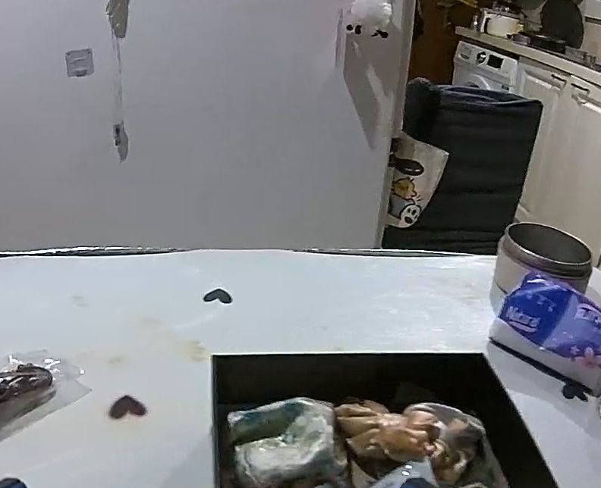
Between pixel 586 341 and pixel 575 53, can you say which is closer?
pixel 586 341

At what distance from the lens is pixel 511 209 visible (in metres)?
1.474

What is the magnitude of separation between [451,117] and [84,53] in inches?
32.83

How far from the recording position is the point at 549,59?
2266 mm

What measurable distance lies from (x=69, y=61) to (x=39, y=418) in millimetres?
901

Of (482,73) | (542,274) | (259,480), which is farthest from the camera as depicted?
(482,73)

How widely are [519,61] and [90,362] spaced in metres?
2.608

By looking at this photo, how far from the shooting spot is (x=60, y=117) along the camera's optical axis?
43.70 inches

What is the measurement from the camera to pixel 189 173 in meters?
1.217

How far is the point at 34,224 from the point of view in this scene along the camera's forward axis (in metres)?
1.194

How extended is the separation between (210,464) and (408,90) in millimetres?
1116

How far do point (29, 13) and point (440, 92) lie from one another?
36.20 inches

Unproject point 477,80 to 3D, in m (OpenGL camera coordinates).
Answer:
(0.964, 0.901, -2.866)

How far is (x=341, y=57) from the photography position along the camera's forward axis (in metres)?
1.159

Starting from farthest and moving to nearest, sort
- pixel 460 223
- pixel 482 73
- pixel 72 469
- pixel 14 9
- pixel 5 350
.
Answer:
pixel 482 73 → pixel 460 223 → pixel 14 9 → pixel 5 350 → pixel 72 469

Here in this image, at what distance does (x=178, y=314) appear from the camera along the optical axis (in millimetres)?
519

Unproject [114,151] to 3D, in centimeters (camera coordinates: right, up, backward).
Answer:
(-39.3, 20.8, -116.5)

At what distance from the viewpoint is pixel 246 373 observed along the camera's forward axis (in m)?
0.370

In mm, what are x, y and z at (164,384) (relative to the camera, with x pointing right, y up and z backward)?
(-108, -112, -431)

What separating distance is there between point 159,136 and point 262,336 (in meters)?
0.785

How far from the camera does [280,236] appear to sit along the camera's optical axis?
1323mm

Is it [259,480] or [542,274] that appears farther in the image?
[542,274]
